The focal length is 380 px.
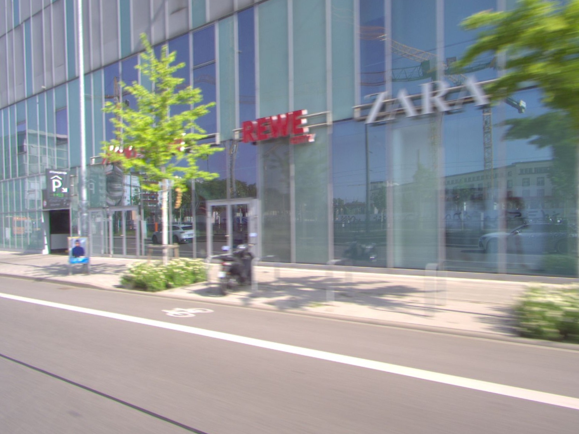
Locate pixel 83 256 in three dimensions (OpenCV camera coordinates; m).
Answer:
(-6.96, 1.31, 13.54)

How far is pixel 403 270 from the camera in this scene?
35.1 feet

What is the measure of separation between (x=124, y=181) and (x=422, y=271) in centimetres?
1482

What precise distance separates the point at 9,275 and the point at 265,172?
10.0 m

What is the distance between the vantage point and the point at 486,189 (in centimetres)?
969

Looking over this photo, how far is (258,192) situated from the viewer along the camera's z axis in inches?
547

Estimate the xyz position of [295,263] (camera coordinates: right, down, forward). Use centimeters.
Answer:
(25, 152, 1289)

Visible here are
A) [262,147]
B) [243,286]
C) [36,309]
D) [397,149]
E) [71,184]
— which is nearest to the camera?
[36,309]

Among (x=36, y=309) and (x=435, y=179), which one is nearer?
(x=36, y=309)

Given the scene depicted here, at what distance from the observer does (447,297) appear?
7.71 metres

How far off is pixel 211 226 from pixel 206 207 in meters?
0.77

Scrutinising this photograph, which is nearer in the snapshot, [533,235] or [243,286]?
[243,286]

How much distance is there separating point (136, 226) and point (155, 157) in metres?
8.15

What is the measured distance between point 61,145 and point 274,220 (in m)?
15.8

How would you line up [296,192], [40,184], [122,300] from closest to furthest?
[122,300], [296,192], [40,184]

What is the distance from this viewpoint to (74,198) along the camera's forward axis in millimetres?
21846

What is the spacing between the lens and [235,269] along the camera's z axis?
9157 mm

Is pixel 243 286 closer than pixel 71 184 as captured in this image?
Yes

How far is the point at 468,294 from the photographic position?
7.97 metres

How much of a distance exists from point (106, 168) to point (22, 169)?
381 inches

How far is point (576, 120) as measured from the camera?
18.8 feet

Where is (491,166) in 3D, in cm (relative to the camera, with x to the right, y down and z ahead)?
(522, -124, 947)

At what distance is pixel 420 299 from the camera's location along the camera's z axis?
7.71m
